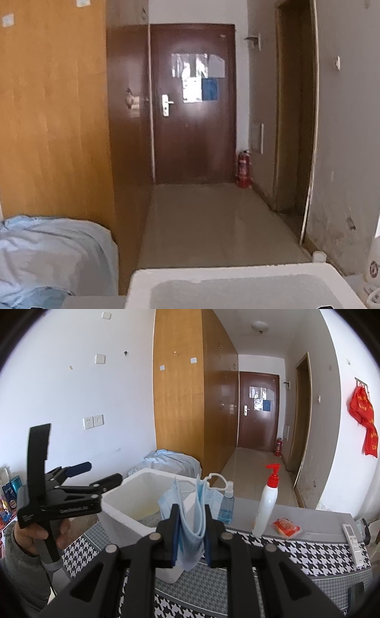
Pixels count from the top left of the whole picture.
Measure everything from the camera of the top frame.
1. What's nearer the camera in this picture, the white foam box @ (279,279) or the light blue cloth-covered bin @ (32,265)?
the white foam box
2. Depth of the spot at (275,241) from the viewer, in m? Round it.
2.24 metres
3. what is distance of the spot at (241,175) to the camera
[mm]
3676 millimetres
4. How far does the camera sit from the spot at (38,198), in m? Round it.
1.27 metres
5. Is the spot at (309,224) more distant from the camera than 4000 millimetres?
no
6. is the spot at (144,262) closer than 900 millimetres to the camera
no
